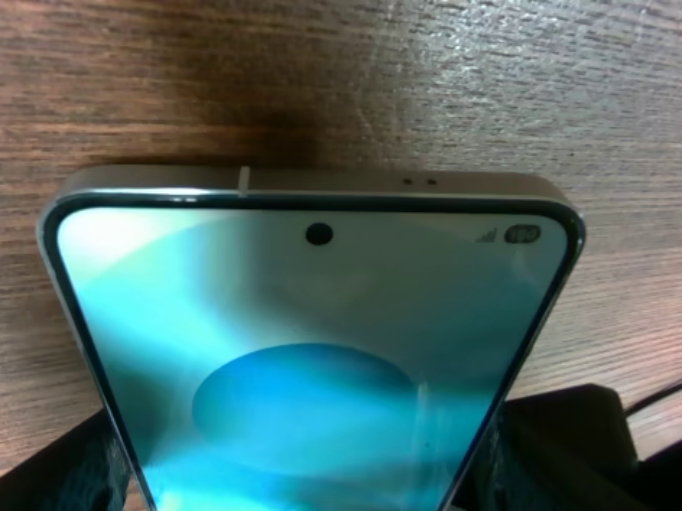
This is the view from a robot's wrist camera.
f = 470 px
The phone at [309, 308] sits 4 cm from the gripper's fingertips.
